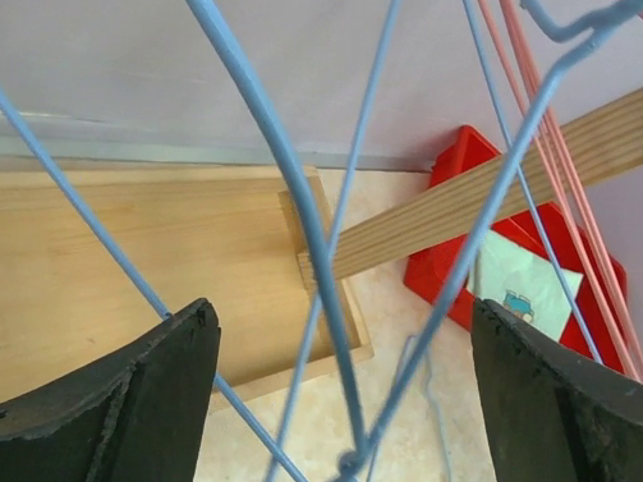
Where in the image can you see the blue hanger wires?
(266,127)

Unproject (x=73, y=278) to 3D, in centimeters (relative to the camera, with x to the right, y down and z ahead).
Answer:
(-22.4, 3.4, 50.8)

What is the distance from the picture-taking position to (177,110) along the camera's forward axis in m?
0.596

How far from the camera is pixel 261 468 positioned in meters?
0.551

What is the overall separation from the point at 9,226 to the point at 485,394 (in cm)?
47.7

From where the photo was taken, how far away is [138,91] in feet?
1.807

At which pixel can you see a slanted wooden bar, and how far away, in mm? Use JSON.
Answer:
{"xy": [624, 127], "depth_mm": 356}

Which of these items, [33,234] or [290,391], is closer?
[33,234]

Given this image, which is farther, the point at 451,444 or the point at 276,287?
the point at 451,444

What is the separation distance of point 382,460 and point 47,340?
382 mm

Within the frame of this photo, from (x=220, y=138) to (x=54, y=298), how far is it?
26.8 centimetres

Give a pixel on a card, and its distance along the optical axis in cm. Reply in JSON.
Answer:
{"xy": [522, 293], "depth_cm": 86.6}

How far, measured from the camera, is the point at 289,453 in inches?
23.01

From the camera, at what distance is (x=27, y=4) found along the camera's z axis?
0.410 meters

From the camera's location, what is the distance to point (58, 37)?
1.479 ft

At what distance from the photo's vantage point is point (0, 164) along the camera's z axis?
0.517 metres

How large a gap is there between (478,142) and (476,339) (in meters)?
0.759

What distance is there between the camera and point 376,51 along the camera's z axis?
1.943 feet

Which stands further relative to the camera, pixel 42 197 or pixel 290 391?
pixel 290 391

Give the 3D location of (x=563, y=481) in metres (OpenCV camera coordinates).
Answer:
(0.038, 0.038, 0.085)
